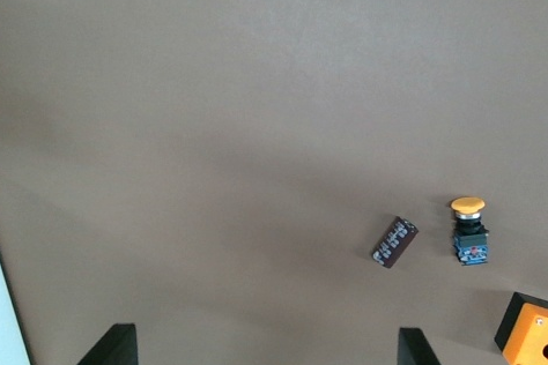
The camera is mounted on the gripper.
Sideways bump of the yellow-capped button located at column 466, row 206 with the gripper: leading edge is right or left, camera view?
right
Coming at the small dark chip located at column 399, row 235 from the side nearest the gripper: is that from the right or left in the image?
left
